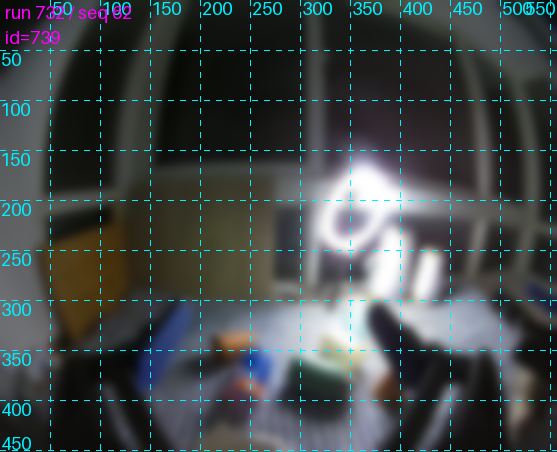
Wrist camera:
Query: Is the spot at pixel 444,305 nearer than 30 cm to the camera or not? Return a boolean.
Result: false
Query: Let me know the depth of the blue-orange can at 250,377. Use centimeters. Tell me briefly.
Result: Looks like 31.4 cm.
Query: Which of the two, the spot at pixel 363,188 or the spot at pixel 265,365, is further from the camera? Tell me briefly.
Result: The spot at pixel 363,188, by depth.
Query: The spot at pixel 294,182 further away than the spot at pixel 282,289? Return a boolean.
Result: false
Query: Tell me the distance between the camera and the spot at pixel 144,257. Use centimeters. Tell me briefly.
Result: Depth: 68.5 cm.
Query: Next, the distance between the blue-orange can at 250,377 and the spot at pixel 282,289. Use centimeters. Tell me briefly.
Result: About 49.7 cm apart.
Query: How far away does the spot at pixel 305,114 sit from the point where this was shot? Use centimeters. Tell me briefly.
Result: I'd say 66.5 cm.
